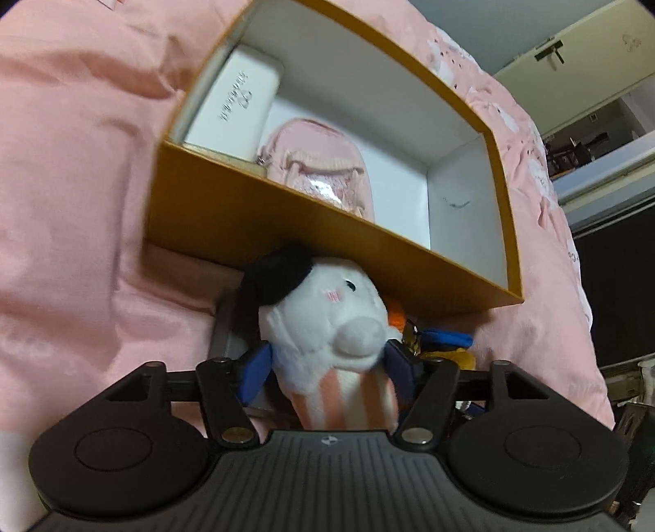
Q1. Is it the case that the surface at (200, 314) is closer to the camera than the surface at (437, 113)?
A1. Yes

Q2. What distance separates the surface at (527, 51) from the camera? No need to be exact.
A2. About 1.28 m

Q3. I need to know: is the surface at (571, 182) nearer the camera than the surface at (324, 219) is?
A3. No

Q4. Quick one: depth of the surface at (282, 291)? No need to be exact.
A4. About 0.14 m

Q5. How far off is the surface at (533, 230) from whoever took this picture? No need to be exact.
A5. About 0.32 m

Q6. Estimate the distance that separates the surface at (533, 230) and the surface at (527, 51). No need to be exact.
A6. About 2.01 m

